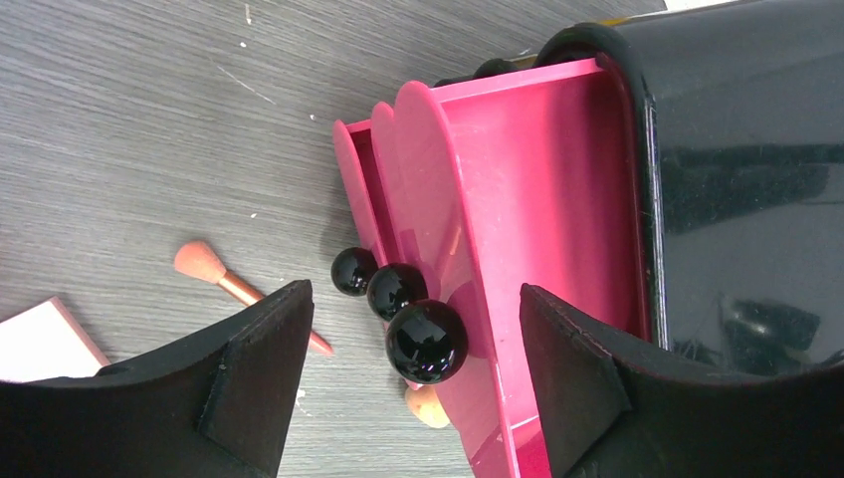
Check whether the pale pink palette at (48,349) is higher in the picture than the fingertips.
No.
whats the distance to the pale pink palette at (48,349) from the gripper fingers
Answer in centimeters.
It's 22.4 cm.
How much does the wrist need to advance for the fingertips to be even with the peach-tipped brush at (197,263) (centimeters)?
7.2 cm more.
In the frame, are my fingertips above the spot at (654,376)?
Yes.
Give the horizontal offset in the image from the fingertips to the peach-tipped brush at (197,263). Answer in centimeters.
Probably 13.2 cm left.
